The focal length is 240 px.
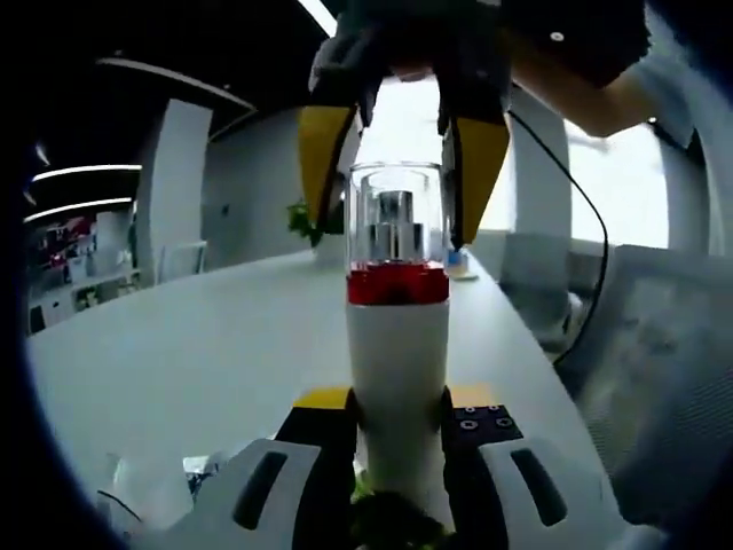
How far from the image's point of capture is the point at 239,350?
0.27m

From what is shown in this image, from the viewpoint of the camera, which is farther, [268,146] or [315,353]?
[268,146]

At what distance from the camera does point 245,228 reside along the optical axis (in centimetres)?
239.4

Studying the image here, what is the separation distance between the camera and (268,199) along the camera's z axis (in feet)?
7.54

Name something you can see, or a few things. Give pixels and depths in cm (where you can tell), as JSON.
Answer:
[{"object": "white table", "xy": [183, 355]}, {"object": "tall white pump bottle", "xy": [397, 378], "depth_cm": 8.5}, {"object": "clear cap", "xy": [395, 224]}]

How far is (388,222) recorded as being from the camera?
0.08m

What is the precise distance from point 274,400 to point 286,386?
2.4 centimetres

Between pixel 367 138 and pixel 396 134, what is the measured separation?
296mm

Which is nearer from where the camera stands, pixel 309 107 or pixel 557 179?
pixel 309 107

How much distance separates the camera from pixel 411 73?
12.4 cm

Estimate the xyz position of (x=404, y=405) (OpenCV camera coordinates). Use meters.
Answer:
(0.006, 0.049, 0.088)

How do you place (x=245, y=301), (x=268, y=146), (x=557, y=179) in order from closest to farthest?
(x=245, y=301)
(x=557, y=179)
(x=268, y=146)

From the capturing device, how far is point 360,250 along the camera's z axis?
3.30 inches

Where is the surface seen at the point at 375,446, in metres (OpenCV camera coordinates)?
(-0.007, 0.077, 0.095)

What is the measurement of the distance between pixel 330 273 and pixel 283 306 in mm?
350

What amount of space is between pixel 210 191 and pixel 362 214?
11.353 feet

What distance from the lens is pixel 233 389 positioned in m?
0.19

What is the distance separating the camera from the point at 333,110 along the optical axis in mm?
71
